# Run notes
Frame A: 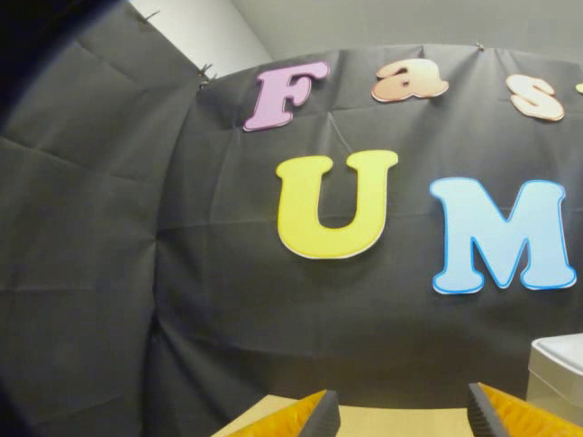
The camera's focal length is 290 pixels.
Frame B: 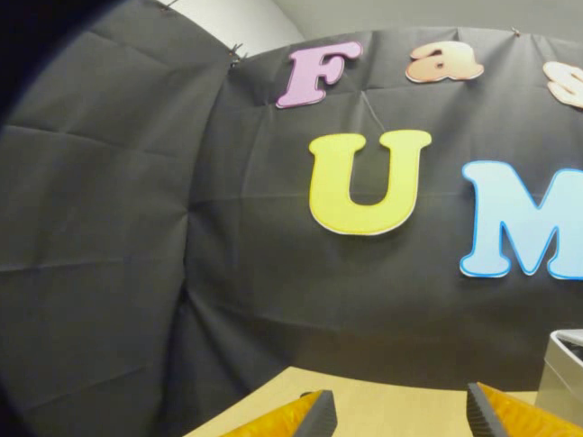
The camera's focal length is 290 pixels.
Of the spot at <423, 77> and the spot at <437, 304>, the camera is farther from the spot at <423, 77>.
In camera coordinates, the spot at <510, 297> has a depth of 543 mm.
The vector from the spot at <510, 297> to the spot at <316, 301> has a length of 535 mm.
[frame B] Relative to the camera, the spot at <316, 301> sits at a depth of 780 mm.
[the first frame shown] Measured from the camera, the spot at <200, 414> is 815 mm away.
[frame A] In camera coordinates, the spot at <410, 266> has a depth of 683 mm.
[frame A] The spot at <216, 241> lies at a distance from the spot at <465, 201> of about 753 mm.
